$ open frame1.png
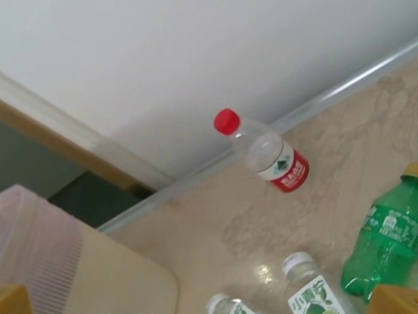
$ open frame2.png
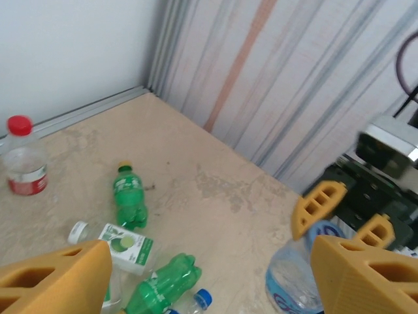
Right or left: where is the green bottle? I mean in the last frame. left
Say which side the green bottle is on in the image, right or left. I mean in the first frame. right
